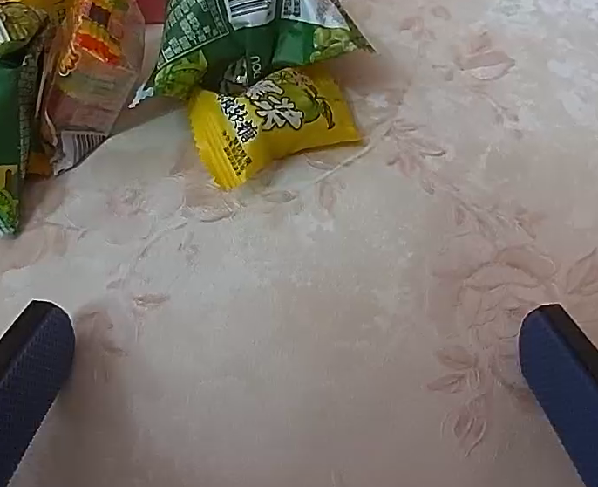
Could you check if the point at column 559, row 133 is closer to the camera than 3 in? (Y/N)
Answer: N
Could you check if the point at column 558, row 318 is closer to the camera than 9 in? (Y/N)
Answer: Y
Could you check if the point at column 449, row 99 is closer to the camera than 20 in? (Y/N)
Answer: Y
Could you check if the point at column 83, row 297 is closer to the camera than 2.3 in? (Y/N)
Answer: N
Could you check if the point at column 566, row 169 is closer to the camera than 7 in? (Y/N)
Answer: Y
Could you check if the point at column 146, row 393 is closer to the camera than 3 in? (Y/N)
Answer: N
